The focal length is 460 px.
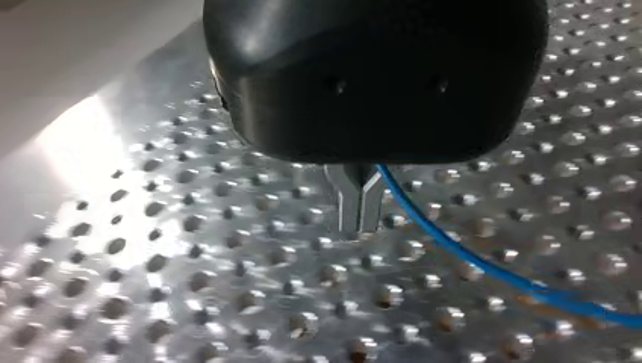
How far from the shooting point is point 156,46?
0.298m

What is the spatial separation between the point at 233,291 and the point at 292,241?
28 mm

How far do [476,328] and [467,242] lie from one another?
0.107ft

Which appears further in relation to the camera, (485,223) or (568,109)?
(568,109)

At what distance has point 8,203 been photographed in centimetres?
19.7

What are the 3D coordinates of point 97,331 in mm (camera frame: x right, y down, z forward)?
(-74, 44, 150)

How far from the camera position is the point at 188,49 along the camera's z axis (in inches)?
10.91

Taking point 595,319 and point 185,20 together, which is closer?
point 595,319

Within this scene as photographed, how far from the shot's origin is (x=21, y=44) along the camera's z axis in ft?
1.030

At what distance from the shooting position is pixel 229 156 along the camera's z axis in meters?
0.205

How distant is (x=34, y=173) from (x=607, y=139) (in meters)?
0.250

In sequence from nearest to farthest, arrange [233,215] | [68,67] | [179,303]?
[179,303] → [233,215] → [68,67]

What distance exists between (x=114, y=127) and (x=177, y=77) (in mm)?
48

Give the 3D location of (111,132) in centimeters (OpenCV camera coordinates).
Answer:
(-10.5, -3.1, 22.6)

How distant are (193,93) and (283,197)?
9.6cm

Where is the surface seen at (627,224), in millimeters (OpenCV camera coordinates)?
(105, 10, 160)

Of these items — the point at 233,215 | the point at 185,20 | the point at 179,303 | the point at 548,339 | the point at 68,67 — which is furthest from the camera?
the point at 185,20

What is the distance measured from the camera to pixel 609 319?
134 mm

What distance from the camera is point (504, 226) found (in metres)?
0.165

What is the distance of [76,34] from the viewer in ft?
1.039

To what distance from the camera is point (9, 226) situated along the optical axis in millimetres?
187

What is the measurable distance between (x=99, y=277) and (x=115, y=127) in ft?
0.301

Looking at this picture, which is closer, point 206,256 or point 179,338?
point 179,338
